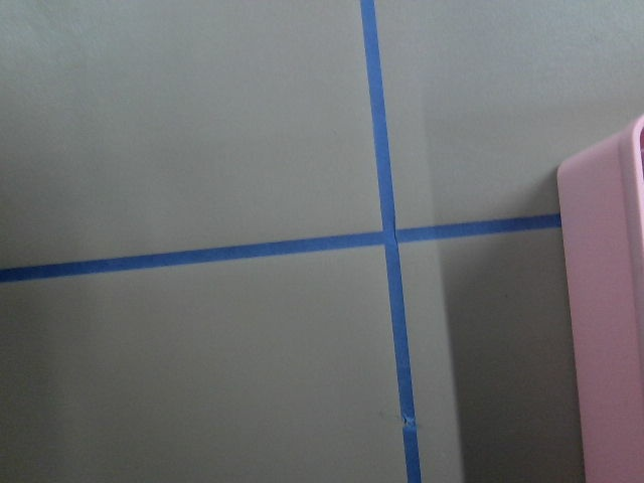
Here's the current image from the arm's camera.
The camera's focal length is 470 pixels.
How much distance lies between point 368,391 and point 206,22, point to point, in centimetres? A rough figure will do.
Roughly 31 cm.

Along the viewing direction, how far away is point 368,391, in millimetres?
362 mm from the camera.

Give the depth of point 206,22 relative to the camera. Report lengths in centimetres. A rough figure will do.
It's 36 cm away.

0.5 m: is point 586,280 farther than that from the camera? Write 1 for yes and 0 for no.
0

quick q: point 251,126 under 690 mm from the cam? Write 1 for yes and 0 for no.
1

